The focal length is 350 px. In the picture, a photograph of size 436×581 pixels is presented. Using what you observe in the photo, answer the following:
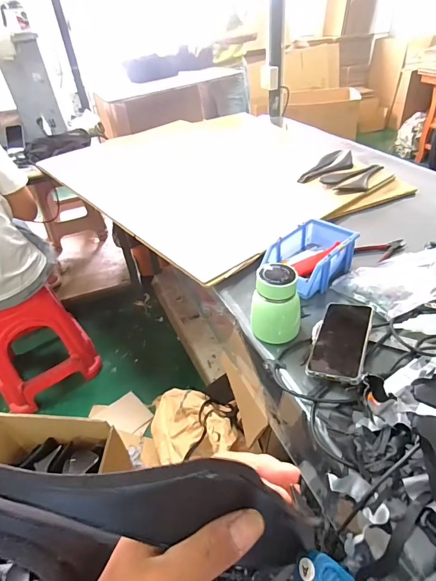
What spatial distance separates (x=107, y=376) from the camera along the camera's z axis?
162.5 centimetres

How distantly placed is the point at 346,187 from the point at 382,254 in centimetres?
28.6

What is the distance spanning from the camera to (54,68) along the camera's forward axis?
187.9 cm

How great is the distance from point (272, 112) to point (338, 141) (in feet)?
1.382

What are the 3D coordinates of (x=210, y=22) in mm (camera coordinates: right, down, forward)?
(-43, -1627, 2140)

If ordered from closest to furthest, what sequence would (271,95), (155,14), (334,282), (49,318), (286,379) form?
(286,379), (334,282), (49,318), (271,95), (155,14)

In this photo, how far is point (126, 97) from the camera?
6.786 ft

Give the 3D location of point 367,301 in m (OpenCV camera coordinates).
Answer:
(0.268, 0.020, 0.632)

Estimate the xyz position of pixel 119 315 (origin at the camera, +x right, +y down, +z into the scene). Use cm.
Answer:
(-53.3, 13.7, 190.8)

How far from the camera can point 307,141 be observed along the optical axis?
5.640 ft

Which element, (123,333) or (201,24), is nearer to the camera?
(123,333)

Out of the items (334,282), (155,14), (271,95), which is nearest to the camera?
(334,282)

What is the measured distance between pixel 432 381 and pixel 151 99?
217.0 centimetres

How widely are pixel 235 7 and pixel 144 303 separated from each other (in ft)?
6.205

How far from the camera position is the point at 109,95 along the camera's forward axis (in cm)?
203.1

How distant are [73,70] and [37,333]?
1412 millimetres

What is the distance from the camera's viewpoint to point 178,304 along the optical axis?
5.797ft

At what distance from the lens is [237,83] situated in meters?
2.284

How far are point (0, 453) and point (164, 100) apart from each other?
6.588 ft

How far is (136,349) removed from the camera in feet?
5.811

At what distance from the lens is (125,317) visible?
1.911m

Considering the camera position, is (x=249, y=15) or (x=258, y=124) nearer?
(x=258, y=124)

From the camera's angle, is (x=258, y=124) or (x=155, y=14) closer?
(x=258, y=124)
